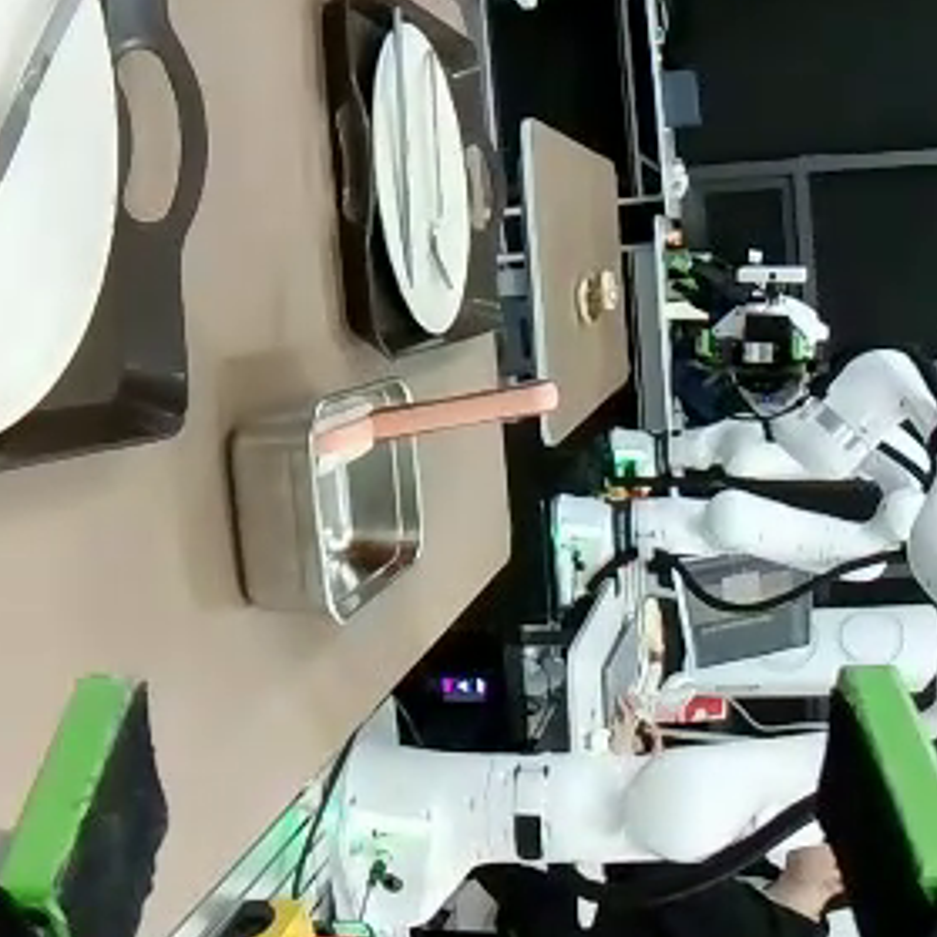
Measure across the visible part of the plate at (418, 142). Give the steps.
Actual size ~ 25.7 cm
Edges: (403, 21), (435, 335)
Size in the image = sqrt((435 - 403)**2 + (335 - 21)**2) = 316 px
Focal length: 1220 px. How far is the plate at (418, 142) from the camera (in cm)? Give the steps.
Depth = focal length * actual size / size in the image = 1220 * 25.7 / 316 = 99.2 cm
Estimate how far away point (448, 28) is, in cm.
108.8
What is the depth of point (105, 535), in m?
0.529
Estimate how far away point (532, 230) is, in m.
2.135
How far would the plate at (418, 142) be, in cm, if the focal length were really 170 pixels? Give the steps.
Depth = focal length * actual size / size in the image = 170 * 25.7 / 316 = 13.8 cm
